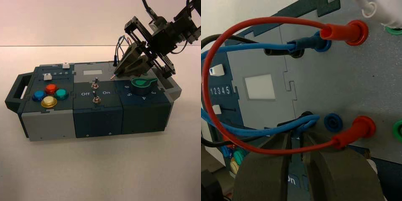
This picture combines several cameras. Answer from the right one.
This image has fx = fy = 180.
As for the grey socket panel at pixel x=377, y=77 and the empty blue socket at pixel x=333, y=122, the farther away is the empty blue socket.
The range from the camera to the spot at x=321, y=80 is 13.0 centimetres.
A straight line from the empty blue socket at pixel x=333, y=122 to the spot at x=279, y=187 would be 7.2 centimetres long.
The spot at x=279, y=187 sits 6.7 centimetres from the camera.
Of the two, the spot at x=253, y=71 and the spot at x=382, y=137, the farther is the spot at x=253, y=71.
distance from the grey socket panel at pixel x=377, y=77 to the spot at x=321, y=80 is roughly 3.9 centimetres
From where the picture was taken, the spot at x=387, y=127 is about 10.7 centimetres away.
